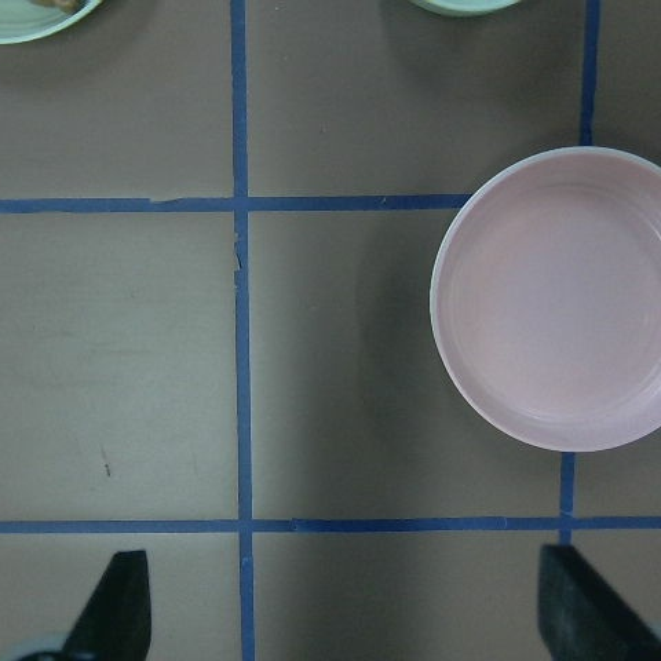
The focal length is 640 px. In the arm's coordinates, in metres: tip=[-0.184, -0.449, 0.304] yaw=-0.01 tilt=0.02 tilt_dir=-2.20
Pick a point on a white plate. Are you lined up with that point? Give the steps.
White plate: pixel (579, 289)
Spot straight below the gripper: (312, 358)
Error right in the image ≈ 0.191 m
Error up in the image ≈ 0.049 m
Image right, in the arm's axes = (cos(yaw), sin(yaw)) = (cos(-0.01), sin(-0.01)) = (1.000, -0.010)
Image up, in the arm's axes = (-sin(yaw), cos(yaw)) = (0.010, 1.000)
Move = error right · image right + error up · image up = 0.191 · (1.000, -0.010) + 0.049 · (0.010, 1.000) = (0.191, 0.047) m
Target = tip + move = (-0.184, -0.449) + (0.191, 0.047) = (0.007, -0.402) m
Length of the move = √(0.191² + 0.047²) = 0.197 m
Lined up (within 0.02 m)? 0.197 ≥ 0.02, so no
